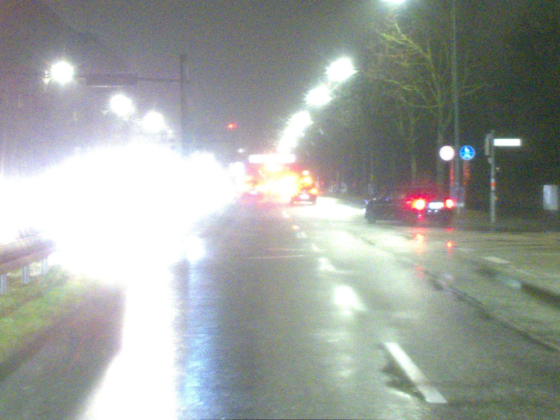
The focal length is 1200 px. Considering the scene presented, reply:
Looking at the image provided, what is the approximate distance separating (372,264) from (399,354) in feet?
38.1

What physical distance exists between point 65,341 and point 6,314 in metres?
0.63

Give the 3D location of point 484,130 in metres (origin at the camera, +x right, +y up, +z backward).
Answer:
(8.95, 3.45, -52.53)

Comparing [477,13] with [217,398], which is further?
[477,13]

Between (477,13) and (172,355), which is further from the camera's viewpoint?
(477,13)

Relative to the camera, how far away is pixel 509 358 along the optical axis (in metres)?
10.7

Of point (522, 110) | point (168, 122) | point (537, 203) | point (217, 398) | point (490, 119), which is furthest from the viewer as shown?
point (537, 203)

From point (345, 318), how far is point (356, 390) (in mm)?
4569

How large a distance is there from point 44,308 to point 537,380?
548cm

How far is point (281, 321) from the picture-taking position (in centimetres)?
1337

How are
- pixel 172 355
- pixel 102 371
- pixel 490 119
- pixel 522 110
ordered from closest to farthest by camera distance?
pixel 102 371 < pixel 172 355 < pixel 522 110 < pixel 490 119

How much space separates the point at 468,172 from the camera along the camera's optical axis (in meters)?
52.8

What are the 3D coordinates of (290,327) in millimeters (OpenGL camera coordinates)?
(112, -1256, -12949)

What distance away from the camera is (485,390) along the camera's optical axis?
29.9 feet

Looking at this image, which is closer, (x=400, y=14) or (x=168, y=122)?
(x=168, y=122)

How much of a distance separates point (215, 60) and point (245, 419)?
3476 centimetres

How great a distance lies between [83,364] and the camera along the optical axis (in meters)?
10.3

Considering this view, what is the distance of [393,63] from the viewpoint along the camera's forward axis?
56558 millimetres

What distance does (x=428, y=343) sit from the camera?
11704 millimetres

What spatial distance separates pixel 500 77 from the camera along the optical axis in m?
54.7

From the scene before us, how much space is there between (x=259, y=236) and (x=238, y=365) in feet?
105

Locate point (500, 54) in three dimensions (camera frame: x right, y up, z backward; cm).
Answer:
(989, 692, -5376)

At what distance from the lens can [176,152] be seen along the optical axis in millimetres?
42175
